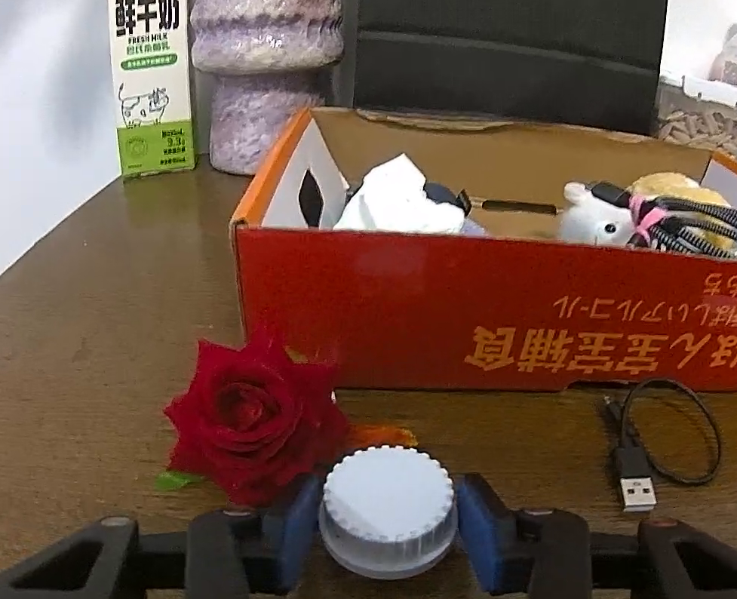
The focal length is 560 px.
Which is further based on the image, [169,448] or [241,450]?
[169,448]

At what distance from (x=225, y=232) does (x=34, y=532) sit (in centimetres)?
24.8

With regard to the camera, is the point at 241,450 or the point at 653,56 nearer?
the point at 241,450

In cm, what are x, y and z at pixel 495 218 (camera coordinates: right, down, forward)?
(9.1, -5.9, 39.6)

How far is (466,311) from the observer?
0.203 m

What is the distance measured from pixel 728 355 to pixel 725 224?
0.083 metres

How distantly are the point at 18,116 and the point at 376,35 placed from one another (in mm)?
451

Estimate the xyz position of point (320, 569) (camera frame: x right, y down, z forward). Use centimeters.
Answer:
(-1.5, 8.0, 15.4)

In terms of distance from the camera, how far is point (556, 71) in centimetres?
41.8

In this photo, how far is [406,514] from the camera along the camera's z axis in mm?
136

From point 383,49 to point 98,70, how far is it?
1.098 ft

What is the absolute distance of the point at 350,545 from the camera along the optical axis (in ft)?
0.444

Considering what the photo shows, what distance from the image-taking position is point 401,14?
0.408m

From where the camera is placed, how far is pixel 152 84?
1.487 ft

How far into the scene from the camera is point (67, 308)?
284mm

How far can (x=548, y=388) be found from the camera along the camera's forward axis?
0.224 meters

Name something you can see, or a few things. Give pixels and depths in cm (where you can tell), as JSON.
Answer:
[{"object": "red cardboard box", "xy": [547, 327], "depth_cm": 20.6}, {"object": "red rose", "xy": [253, 417], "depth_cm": 16.4}, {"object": "black USB cable", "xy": [660, 440]}, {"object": "white ribbed jar lid", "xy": [388, 511], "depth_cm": 13.7}, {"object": "milk carton", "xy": [151, 62], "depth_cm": 44.2}]

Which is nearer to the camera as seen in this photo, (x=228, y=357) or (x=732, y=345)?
(x=228, y=357)
